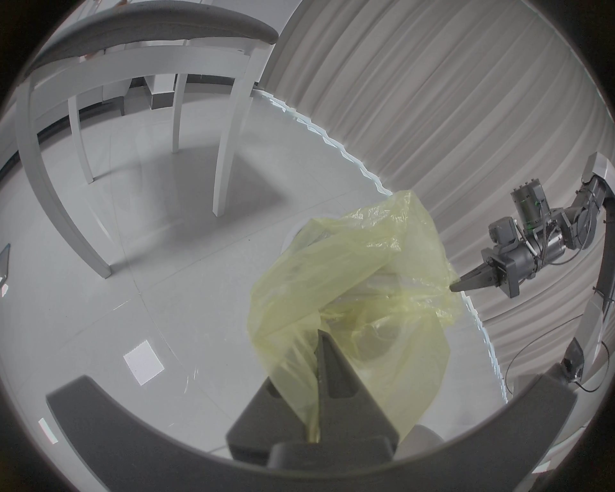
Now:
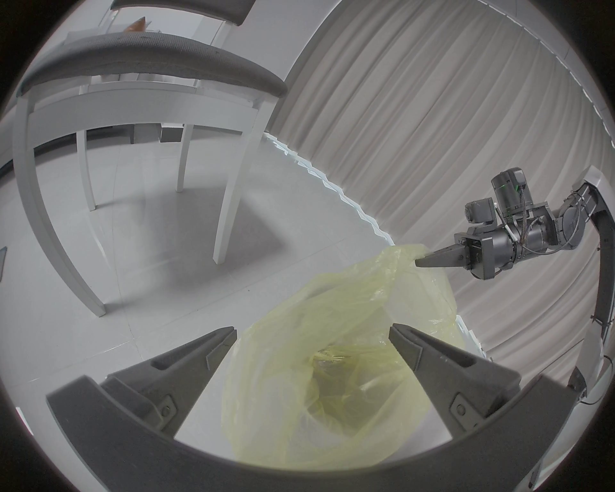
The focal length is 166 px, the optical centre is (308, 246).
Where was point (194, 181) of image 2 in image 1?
[189, 142]
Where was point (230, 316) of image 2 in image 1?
[233, 263]
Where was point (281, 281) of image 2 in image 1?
[280, 231]
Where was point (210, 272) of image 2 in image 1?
[210, 225]
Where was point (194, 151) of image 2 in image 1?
[187, 113]
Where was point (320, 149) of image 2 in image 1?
[319, 105]
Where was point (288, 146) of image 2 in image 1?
[286, 102]
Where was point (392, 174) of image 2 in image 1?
[395, 130]
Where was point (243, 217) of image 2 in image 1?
[241, 172]
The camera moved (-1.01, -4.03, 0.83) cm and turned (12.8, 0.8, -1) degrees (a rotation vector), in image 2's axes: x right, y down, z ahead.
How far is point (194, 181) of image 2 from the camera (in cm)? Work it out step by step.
Match in image 1: (189, 142)
Lens distortion: too large to triangulate
Depth by eye ≈ 61.1 cm
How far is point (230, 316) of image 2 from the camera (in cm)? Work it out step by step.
Match in image 1: (233, 263)
Lens distortion: too large to triangulate
Depth by eye ≈ 36.3 cm
